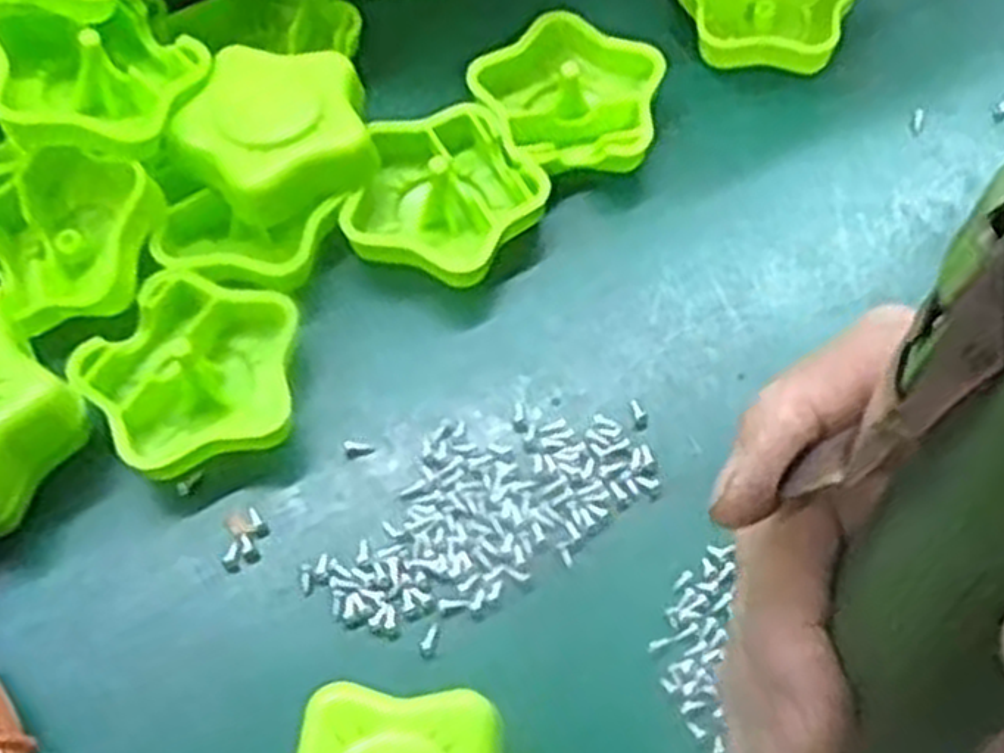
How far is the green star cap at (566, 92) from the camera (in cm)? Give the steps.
Edge pixels: (466, 74), (666, 74)
True size ~ 7.3 cm
Size in pixels = 666 - 466 = 200 px
Focal length ~ 1180 px
Distance = focal length * true size / size in pixels = 1180 * 7.3 / 200 = 43.1 cm
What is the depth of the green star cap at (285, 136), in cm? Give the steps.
Edge pixels: (166, 139), (371, 139)
True size ~ 6.9 cm
Size in pixels = 371 - 166 = 205 px
Distance = focal length * true size / size in pixels = 1180 * 6.9 / 205 = 39.7 cm
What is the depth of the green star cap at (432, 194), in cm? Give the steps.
Edge pixels: (343, 206), (547, 205)
True size ~ 6.9 cm
Size in pixels = sqrt((547 - 343)**2 + (206 - 205)**2) = 204 px
Distance = focal length * true size / size in pixels = 1180 * 6.9 / 204 = 39.9 cm
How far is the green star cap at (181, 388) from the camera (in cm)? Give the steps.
Edge pixels: (65, 375), (289, 375)
True size ~ 7.0 cm
Size in pixels = 289 - 65 = 224 px
Distance = focal length * true size / size in pixels = 1180 * 7.0 / 224 = 36.9 cm
